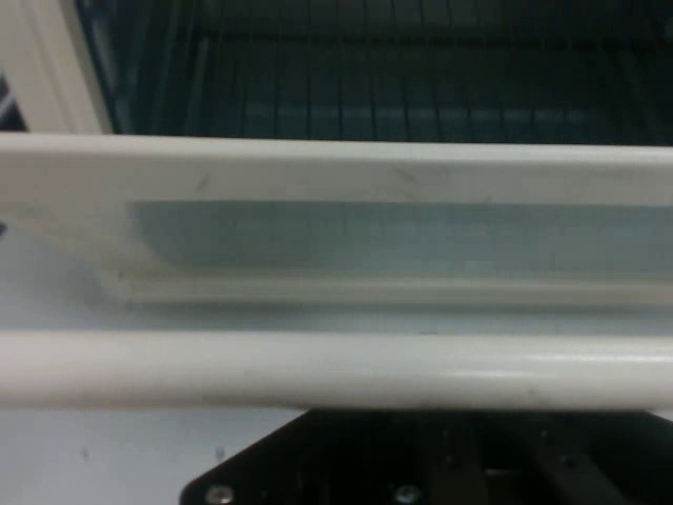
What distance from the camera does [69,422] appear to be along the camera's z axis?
1.251ft

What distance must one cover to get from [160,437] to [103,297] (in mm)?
101

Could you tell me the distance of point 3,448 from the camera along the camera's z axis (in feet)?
1.225

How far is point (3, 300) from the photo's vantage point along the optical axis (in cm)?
42.0

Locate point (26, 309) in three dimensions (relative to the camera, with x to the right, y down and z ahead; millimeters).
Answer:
(-200, 38, 414)

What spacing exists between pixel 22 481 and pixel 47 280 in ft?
0.421

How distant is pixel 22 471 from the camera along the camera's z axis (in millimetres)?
366

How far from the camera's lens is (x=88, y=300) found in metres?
0.415

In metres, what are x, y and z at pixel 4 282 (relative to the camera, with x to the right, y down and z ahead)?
(-0.221, 0.021, 0.428)

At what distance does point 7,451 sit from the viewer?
37.2cm

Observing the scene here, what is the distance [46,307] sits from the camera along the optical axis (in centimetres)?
41.4

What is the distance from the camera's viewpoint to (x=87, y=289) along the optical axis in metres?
0.420

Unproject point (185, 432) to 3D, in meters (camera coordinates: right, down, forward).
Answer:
(-0.089, 0.107, 0.377)

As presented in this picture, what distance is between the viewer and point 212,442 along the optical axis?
0.374m
